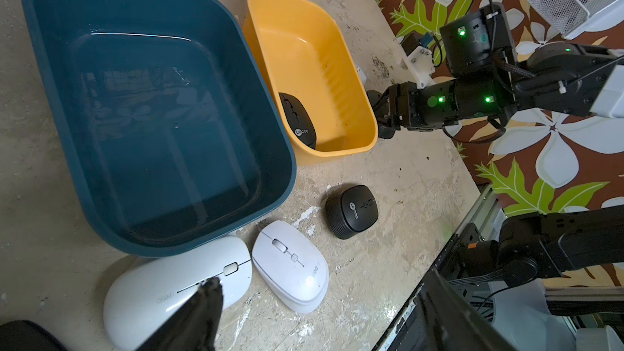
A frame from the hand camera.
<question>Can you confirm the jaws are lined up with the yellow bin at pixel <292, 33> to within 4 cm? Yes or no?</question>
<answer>No</answer>
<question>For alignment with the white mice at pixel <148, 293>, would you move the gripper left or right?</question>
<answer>left</answer>
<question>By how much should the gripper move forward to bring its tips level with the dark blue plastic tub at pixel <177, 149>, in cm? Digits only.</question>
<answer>17</answer>
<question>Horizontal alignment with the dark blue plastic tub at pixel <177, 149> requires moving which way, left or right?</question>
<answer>left</answer>
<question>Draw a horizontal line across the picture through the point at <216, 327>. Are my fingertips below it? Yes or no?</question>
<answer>No</answer>
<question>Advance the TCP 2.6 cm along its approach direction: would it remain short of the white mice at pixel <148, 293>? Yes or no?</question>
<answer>Yes</answer>
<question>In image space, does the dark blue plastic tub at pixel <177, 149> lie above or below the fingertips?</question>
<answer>Above</answer>
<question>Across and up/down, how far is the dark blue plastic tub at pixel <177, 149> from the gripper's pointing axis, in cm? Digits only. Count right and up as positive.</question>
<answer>(-16, -3)</answer>
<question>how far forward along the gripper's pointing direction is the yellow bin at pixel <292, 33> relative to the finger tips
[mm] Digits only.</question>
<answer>394</answer>
